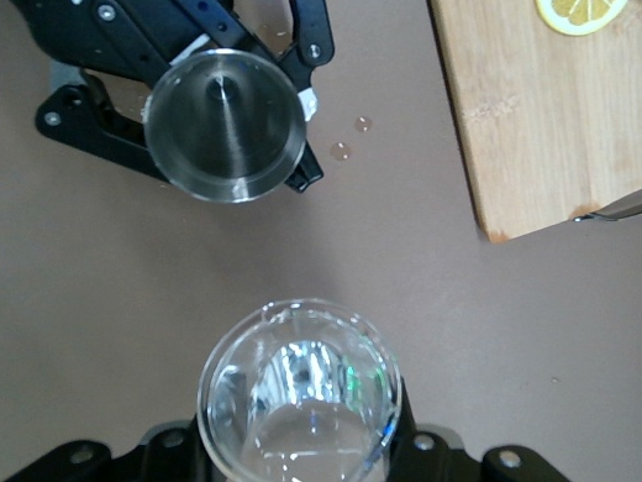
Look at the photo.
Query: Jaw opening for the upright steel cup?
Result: It's about 0.046 m across.
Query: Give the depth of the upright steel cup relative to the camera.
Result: That's 0.144 m.
